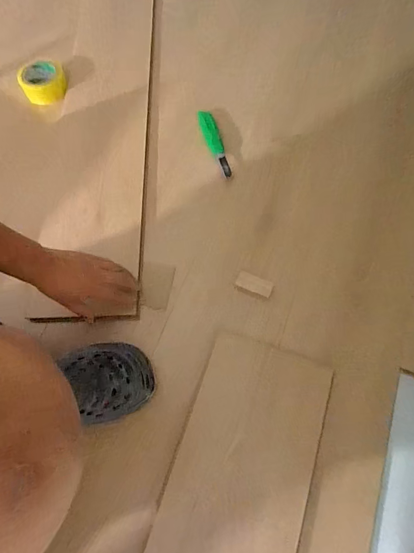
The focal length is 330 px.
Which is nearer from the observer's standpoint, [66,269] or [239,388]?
[66,269]

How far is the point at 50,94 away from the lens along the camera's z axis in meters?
0.83

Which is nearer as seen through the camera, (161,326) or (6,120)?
(161,326)

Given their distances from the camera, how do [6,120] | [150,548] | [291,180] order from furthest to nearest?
[6,120], [291,180], [150,548]

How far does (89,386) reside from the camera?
50.5 cm

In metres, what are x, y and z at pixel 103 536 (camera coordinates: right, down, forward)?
(-0.152, 0.382, 0.481)

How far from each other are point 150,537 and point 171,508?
0.05 m

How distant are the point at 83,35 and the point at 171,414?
141.1 centimetres

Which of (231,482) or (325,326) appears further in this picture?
(325,326)

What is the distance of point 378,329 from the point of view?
57.9 centimetres

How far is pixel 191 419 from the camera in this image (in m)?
0.55

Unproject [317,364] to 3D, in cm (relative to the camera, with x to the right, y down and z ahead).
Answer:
(18.8, 15.0, 56.7)

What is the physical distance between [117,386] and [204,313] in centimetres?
19.6

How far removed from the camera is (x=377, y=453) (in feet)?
1.64

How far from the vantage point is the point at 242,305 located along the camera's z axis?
0.61 metres

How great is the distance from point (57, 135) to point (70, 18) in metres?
0.76

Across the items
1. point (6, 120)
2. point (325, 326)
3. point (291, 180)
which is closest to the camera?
point (325, 326)

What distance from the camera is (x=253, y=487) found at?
1.606ft

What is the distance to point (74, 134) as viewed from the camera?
0.81m

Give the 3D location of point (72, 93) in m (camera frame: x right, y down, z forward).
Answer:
(-0.335, -0.452, 0.834)

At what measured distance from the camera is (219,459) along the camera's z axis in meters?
0.52

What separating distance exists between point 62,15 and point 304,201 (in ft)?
4.04

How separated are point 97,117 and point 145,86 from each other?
0.456 ft
